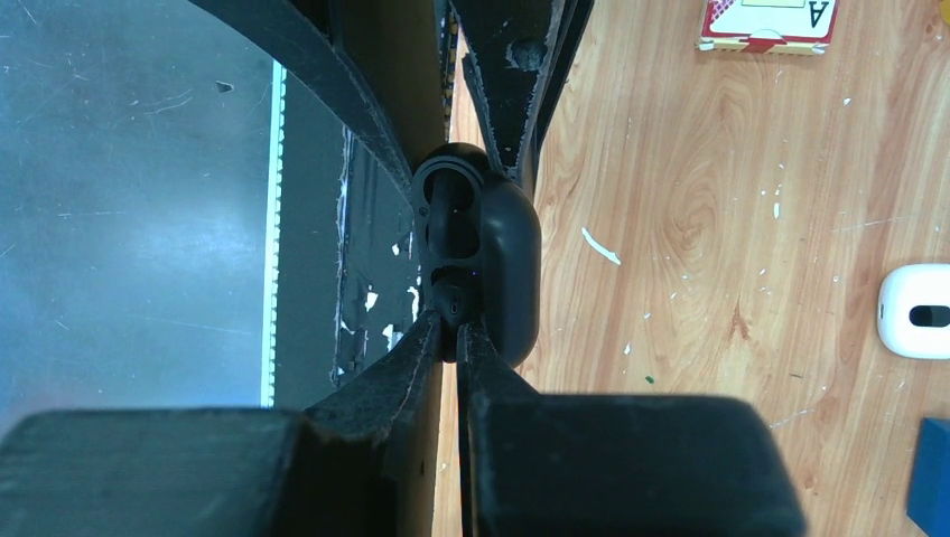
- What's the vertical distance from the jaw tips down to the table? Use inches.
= 7.4
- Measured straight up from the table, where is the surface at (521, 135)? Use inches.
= 8.3
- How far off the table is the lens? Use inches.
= 12.9
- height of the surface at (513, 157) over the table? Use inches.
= 8.0
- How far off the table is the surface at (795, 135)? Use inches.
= 0.0
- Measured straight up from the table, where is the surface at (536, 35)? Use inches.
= 9.2
